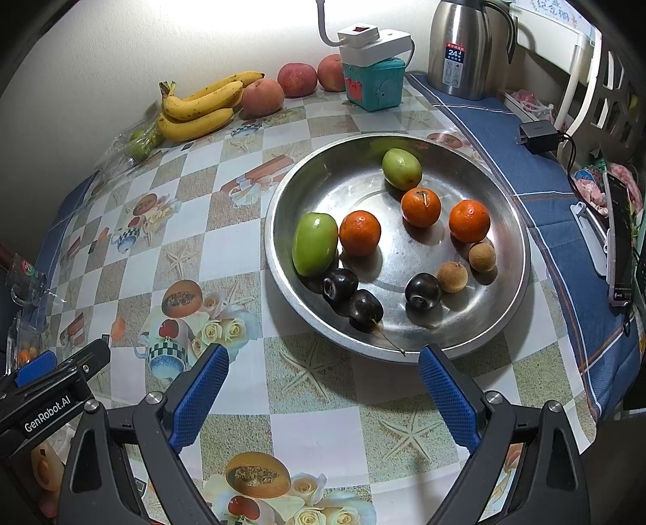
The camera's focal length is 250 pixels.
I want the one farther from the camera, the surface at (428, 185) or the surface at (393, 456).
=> the surface at (428, 185)
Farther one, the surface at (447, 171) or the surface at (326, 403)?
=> the surface at (447, 171)
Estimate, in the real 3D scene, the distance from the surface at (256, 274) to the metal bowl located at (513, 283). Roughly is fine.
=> around 22 centimeters
